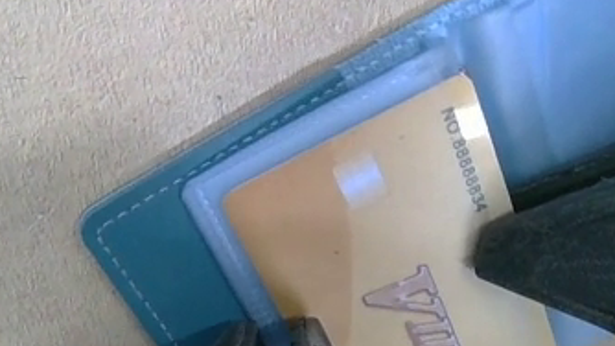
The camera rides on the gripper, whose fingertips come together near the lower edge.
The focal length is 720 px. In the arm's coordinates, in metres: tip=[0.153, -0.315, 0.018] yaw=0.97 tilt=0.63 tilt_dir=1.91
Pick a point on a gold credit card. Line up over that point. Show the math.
Gold credit card: pixel (354, 230)
Spot straight below the gripper: (260, 317)
Offset right in the picture ≈ 0.017 m
Offset up in the picture ≈ 0.020 m
Picture right, in the arm's axes = (cos(yaw), sin(yaw)) = (cos(0.97), sin(0.97)) = (0.565, 0.825)
Picture up, in the arm's axes = (-sin(yaw), cos(yaw)) = (-0.825, 0.565)
Move = offset right × picture right + offset up × picture up = 0.017 × (0.565, 0.825) + 0.020 × (-0.825, 0.565) = (-0.007, 0.025) m
Target = tip + move = (0.153, -0.315) + (-0.007, 0.025) = (0.146, -0.290) m
Distance to move = √((-0.007)² + 0.025²) = 0.026 m
Already lined up (within 0.02 m)? 0.026 ≥ 0.02, so no
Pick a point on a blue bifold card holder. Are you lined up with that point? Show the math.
Blue bifold card holder: pixel (612, 32)
Spot straight below the gripper: (260, 317)
Offset right in the picture ≈ 0.083 m
Offset up in the picture ≈ 0.058 m
Picture right, in the arm's axes = (cos(yaw), sin(yaw)) = (cos(0.97), sin(0.97)) = (0.565, 0.825)
Picture up, in the arm's axes = (-sin(yaw), cos(yaw)) = (-0.825, 0.565)
Move = offset right × picture right + offset up × picture up = 0.083 × (0.565, 0.825) + 0.058 × (-0.825, 0.565) = (-0.001, 0.101) m
Target = tip + move = (0.153, -0.315) + (-0.001, 0.101) = (0.152, -0.214) m
Distance to move = √((-0.001)² + 0.101²) = 0.101 m
Lined up (within 0.02 m)? 0.101 ≥ 0.02, so no
